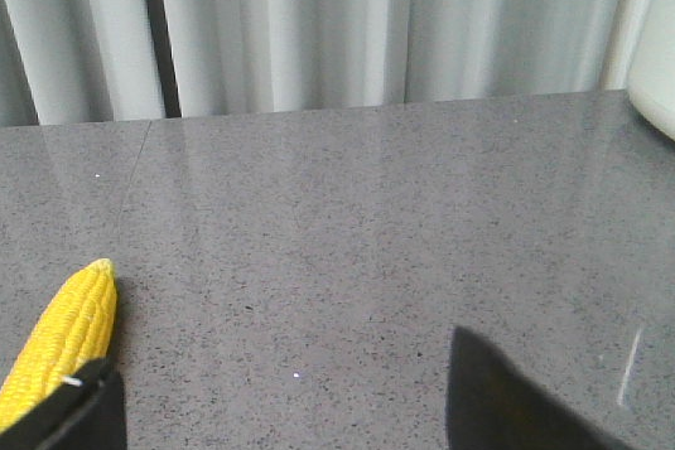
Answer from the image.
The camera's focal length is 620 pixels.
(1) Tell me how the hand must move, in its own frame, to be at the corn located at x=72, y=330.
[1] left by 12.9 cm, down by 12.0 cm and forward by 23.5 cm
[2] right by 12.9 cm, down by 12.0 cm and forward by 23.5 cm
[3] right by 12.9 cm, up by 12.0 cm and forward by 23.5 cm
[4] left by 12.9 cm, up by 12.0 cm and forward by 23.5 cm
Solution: [1] left by 12.9 cm, down by 12.0 cm and forward by 23.5 cm
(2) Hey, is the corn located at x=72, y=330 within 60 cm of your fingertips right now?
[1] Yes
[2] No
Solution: [1] Yes
